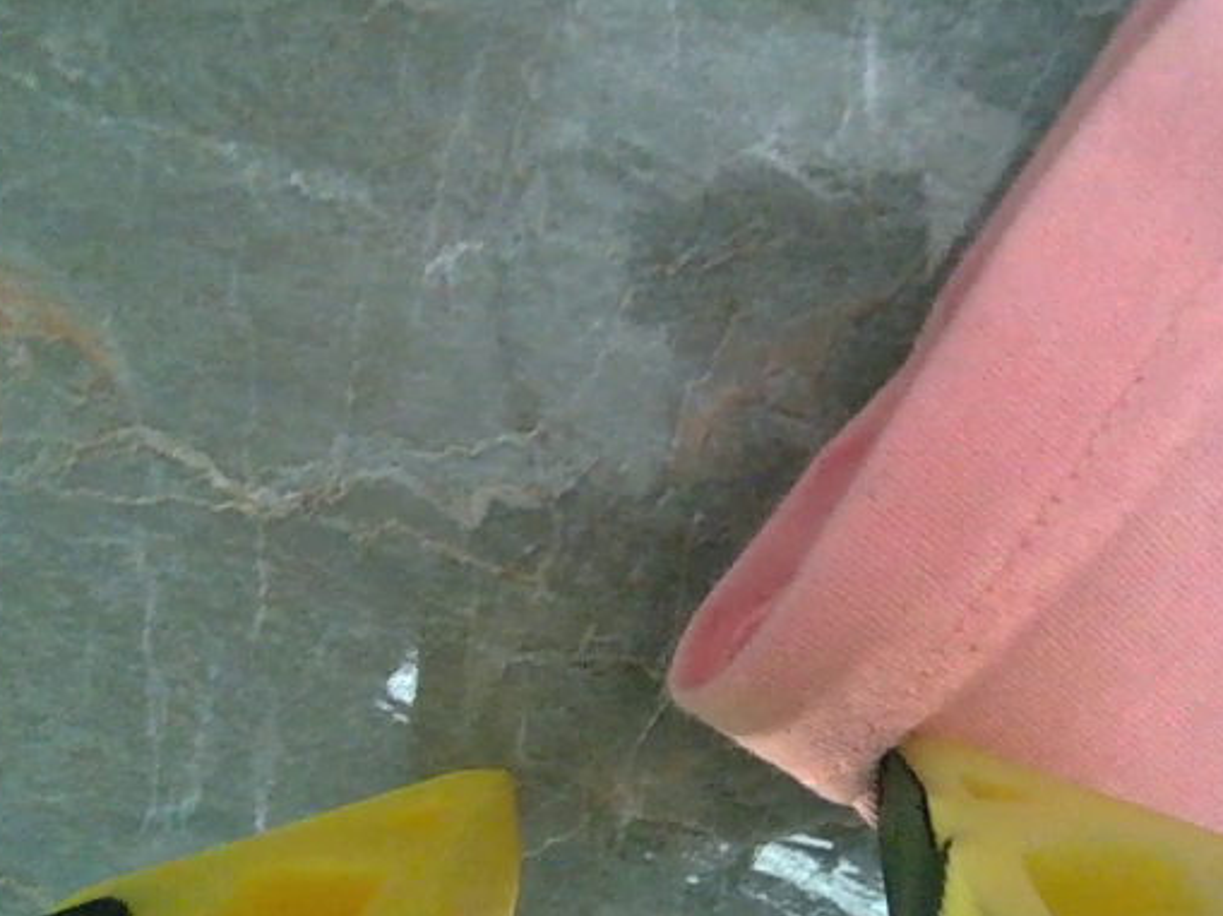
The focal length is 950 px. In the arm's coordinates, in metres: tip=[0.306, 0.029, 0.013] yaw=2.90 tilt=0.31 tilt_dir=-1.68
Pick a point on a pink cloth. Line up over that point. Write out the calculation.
Pink cloth: at (1135, 539)
Where the gripper would land: (696, 768)
Error right in the image ≈ 0.041 m
Error up in the image ≈ 0.025 m
Image right, in the arm's axes = (cos(yaw), sin(yaw)) = (cos(2.90), sin(2.90)) = (-0.971, 0.239)
Image up, in the arm's axes = (-sin(yaw), cos(yaw)) = (-0.239, -0.971)
Move = error right × image right + error up × image up = 0.041 × (-0.971, 0.239) + 0.025 × (-0.239, -0.971) = (-0.046, -0.014) m
Target = tip + move = (0.306, 0.029) + (-0.046, -0.014) = (0.260, 0.015) m
Distance to move = √((-0.046)² + (-0.014)²) = 0.048 m
Lined up before moving (within 0.02 m)? 0.048 ≥ 0.02, so no
